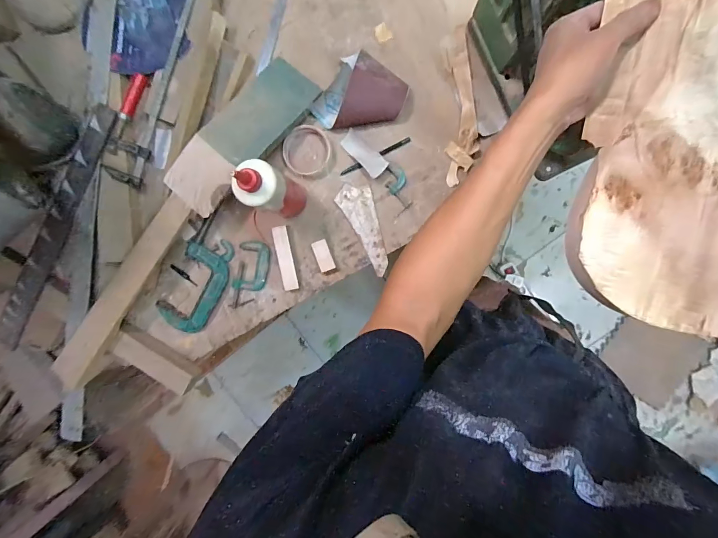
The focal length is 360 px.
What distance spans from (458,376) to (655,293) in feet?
0.672

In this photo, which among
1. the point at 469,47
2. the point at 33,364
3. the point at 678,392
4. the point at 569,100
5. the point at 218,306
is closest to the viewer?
the point at 569,100

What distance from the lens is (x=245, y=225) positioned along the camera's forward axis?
2.246ft

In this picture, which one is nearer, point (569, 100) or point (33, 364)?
point (569, 100)

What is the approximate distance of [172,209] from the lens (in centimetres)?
61.7

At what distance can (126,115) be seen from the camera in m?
0.663

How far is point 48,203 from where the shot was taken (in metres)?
0.655

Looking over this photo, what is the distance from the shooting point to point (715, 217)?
1.042 feet

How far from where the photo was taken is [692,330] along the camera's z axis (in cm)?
33.8

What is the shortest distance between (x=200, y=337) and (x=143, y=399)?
3.171ft

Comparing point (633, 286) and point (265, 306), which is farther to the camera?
point (265, 306)

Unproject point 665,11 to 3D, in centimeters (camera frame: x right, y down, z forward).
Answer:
(27.6, -23.2, 32.3)

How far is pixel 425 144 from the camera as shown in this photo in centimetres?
64.7

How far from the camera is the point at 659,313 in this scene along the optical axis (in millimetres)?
342

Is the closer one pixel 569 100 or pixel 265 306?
pixel 569 100

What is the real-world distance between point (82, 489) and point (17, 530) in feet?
0.767

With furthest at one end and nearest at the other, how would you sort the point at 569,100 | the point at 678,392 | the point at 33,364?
1. the point at 678,392
2. the point at 33,364
3. the point at 569,100

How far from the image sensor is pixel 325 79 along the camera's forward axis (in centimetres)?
64.5

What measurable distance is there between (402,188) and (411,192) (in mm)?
17

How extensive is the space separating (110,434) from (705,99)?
5.830 feet

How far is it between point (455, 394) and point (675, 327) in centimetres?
23.3

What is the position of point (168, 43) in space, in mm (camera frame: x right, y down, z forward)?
(-344, -408, 648)

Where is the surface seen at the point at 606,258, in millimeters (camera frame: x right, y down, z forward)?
(236, -10, 342)
